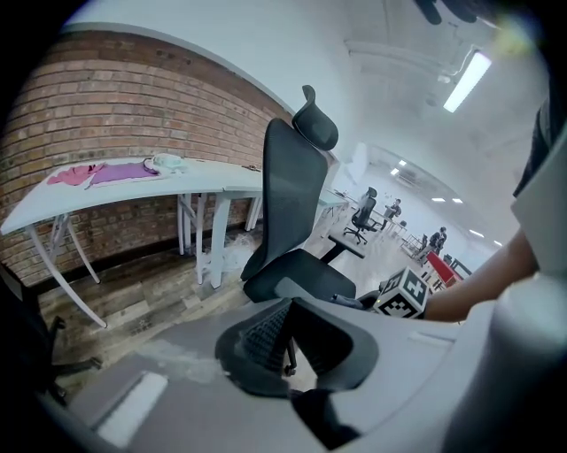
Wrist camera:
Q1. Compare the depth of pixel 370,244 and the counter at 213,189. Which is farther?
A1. Probably pixel 370,244.

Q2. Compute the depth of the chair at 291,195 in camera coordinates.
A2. I'd estimate 46.5 centimetres.

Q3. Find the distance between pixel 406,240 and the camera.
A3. I'd say 401.2 centimetres.

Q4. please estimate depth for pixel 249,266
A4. The depth is 49.4 centimetres.

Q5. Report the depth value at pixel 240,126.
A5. Its depth is about 85.0 centimetres.

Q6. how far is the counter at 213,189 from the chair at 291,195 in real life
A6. ~29.0 centimetres

